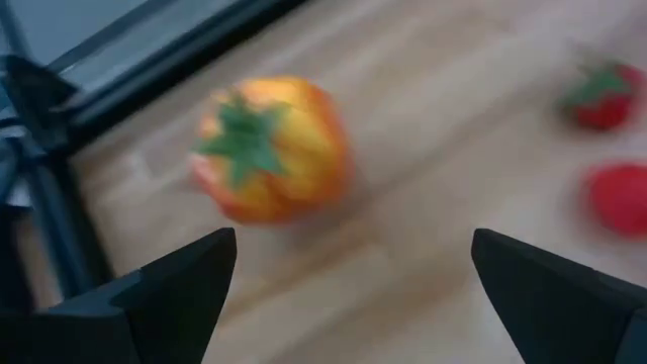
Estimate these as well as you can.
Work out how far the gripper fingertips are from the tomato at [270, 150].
Around 2.3in.
